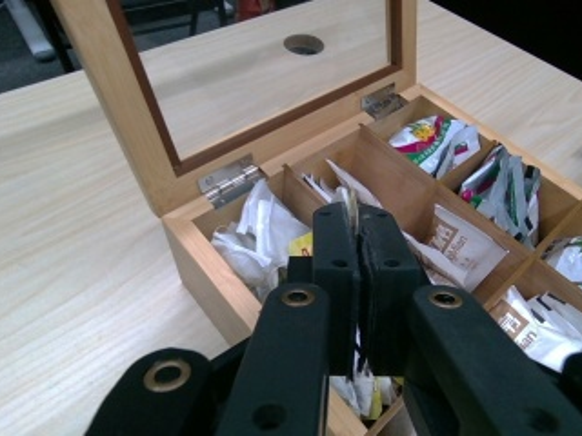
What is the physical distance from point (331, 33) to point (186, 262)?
0.179 metres

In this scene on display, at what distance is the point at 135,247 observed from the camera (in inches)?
11.66

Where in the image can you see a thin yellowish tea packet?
(351,208)

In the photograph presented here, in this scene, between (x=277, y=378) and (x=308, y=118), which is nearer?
(x=277, y=378)

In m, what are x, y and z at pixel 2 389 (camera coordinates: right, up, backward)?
(-0.164, -0.098, -0.235)

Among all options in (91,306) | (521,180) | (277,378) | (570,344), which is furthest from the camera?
(91,306)

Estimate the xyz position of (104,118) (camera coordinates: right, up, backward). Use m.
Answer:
(-0.174, 0.093, -0.381)

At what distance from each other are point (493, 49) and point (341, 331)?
0.548m

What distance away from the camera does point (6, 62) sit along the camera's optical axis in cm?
148.7

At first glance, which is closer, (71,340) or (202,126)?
(202,126)

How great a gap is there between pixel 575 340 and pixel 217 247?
200 mm

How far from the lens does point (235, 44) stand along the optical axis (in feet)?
0.760

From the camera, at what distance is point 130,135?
7.82 inches

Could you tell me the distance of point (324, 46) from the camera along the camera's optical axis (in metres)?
0.267

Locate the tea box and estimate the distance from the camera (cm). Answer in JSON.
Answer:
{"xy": [204, 273], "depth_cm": 20.3}

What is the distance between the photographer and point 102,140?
1.190 feet

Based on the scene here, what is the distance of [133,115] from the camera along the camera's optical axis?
0.196 metres

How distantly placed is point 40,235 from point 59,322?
0.075m

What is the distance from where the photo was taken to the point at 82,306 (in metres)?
0.268
